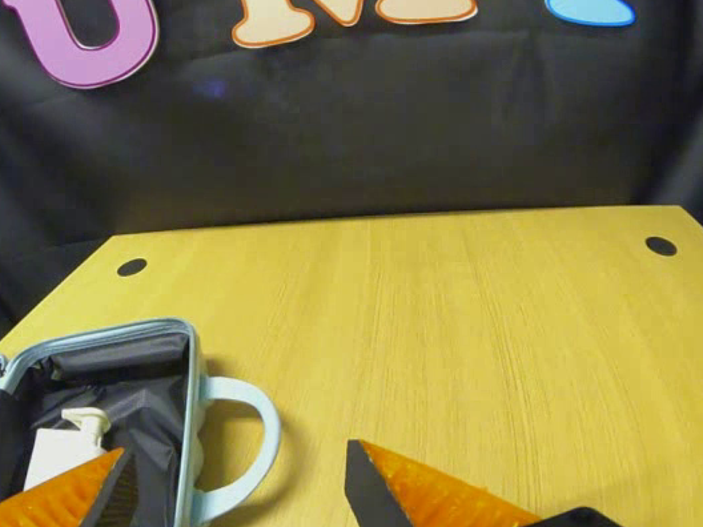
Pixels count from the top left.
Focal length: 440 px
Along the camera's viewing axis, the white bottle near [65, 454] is 11.3 in out.
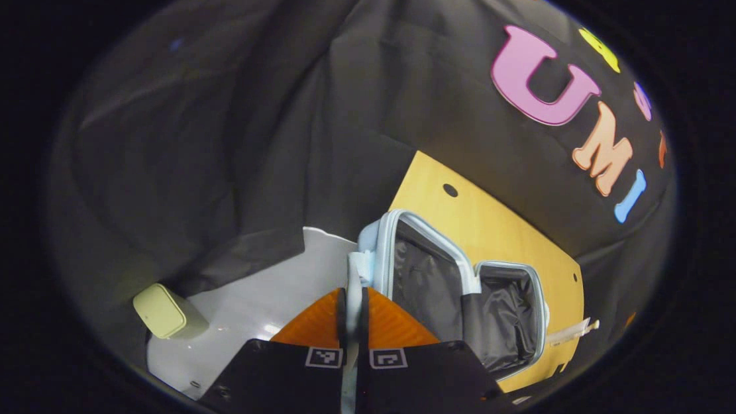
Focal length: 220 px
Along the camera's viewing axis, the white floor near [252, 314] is 31.1 in out.
